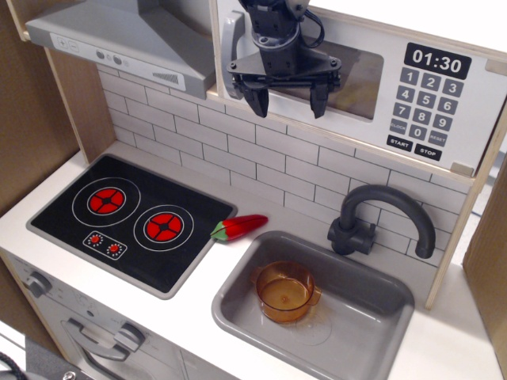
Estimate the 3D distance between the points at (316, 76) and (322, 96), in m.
0.02
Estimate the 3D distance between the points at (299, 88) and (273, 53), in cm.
6.9
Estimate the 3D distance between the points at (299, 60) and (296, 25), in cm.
4.5
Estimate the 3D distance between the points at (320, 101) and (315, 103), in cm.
0.5
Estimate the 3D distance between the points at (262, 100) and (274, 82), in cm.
3.2
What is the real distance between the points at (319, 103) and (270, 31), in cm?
9.8
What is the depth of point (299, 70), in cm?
42.9
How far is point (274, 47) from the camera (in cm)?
38.7
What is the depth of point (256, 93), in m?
0.46
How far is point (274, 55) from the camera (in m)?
0.41
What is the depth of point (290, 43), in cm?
38.6
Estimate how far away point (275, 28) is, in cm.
37.5
